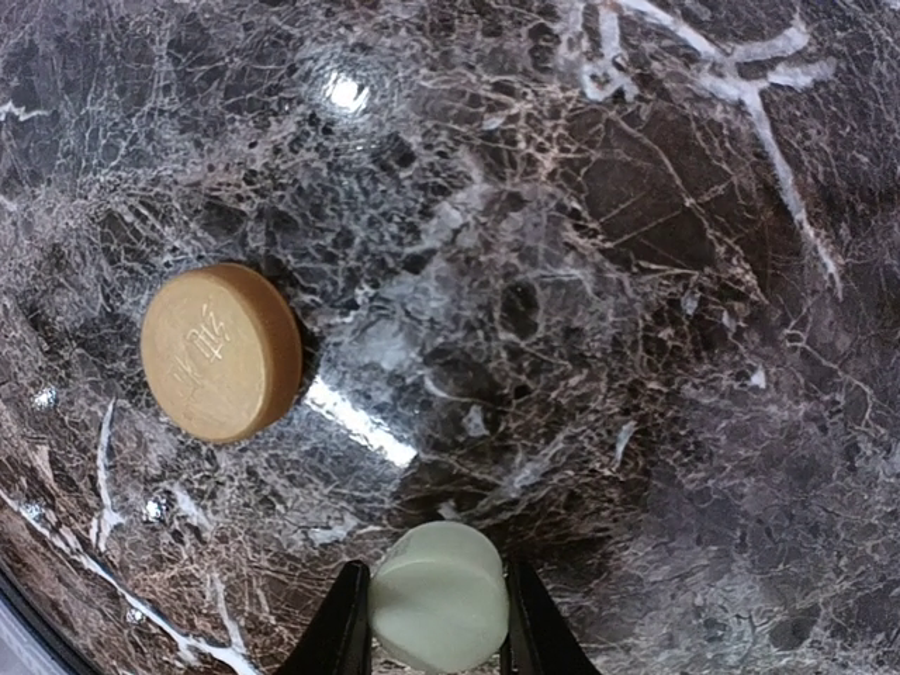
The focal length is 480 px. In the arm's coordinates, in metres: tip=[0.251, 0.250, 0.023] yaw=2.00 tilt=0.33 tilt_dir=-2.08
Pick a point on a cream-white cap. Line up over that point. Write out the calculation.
Cream-white cap: pixel (439, 592)
Going straight down, the gripper lands at: (438, 583)
Offset right in the image: about 0.003 m
Offset up in the image: about 0.006 m
Image right, in the arm's axes = (cos(yaw), sin(yaw)) = (cos(2.00), sin(2.00)) = (-0.416, 0.909)
Image up, in the arm's axes = (-sin(yaw), cos(yaw)) = (-0.909, -0.416)
Move = offset right * image right + offset up * image up = 0.003 * (-0.416, 0.909) + 0.006 * (-0.909, -0.416) = (-0.007, 0.000) m
Target = tip + move = (0.251, 0.250) + (-0.007, 0.000) = (0.244, 0.250) m
Distance to move = sqrt((-0.007)^2 + 0.000^2) = 0.007 m
Lined up already (within 0.02 m)? 0.007 < 0.02, so yes
